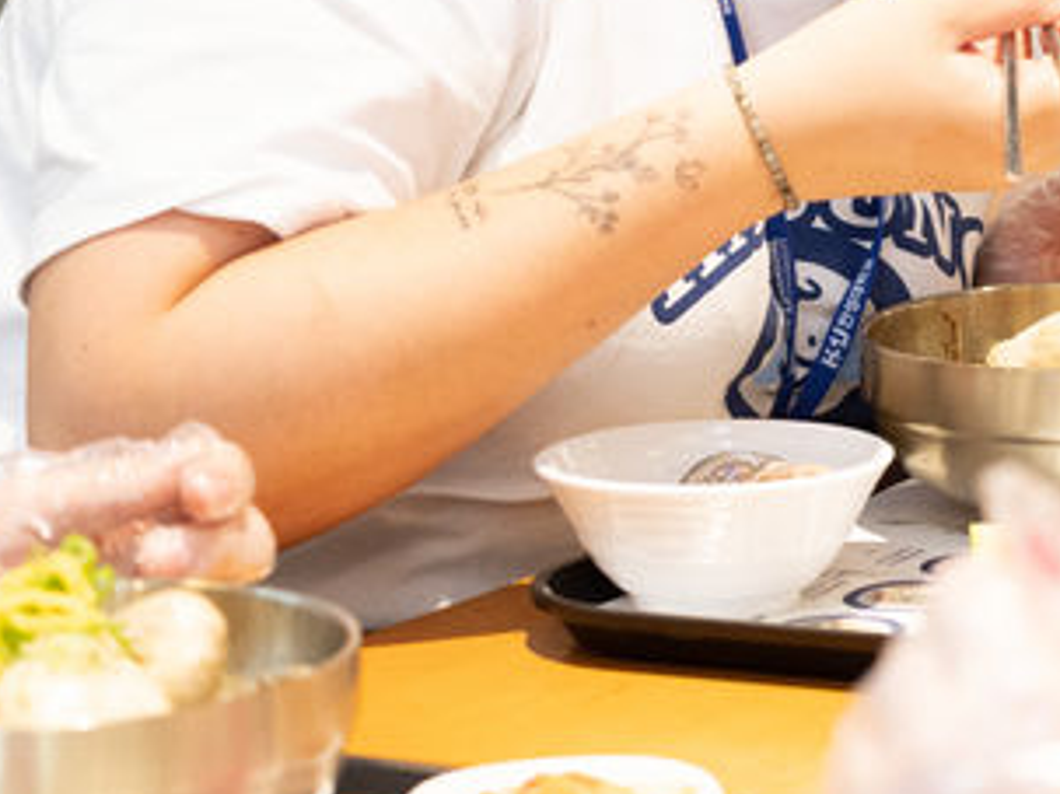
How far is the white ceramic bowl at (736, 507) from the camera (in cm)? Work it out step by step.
Edge pixels: (534, 464), (891, 464)
Physical size ≈ 12.2 cm
Apparent size = 891 − 534 = 357 px
Focal length ≈ 6000 px
Distance = focal length × physical size / apparent size = 6000 × 12.2 / 357 = 205.0 cm
